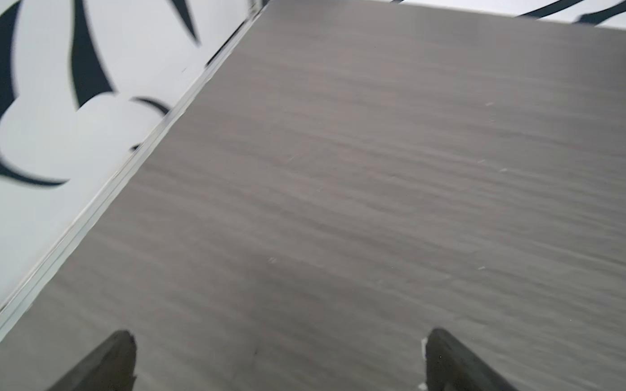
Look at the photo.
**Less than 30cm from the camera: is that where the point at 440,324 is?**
yep

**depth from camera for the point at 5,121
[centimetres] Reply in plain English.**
The point at 5,121 sits 19.0cm from the camera.

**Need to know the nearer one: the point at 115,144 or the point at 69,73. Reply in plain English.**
In the comparison between the point at 115,144 and the point at 69,73, the closer to the camera is the point at 69,73.

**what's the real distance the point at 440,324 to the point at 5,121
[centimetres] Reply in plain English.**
The estimated distance from the point at 5,121 to the point at 440,324 is 32.4cm.

